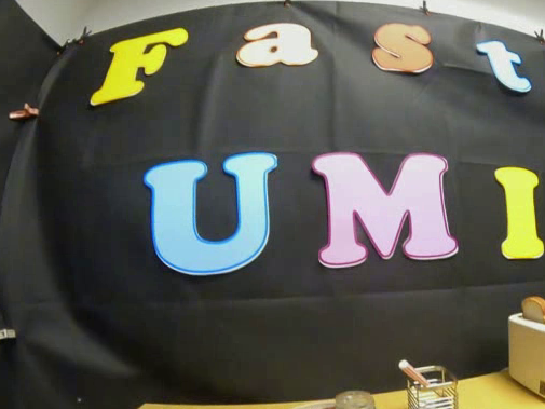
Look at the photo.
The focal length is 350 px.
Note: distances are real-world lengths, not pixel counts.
| distance from the spot at pixel (362,325) to the spot at pixel (408,25) | 45.5 inches. |
| range to the spot at pixel (400,359) | 27.6 inches. |
| depth reading for the spot at pixel (522,36) | 43.6 inches. |
| farther target (the spot at pixel (362,325), the spot at pixel (426,65)) | The spot at pixel (426,65). |
| distance from the spot at pixel (214,371) to the spot at pixel (399,173) | 28.0 inches. |
| camera range to the spot at pixel (399,173) | 33.8 inches. |
| the spot at pixel (214,371) camera distance | 28.2 inches. |
| distance from camera to the spot at pixel (408,25) | 42.0 inches. |
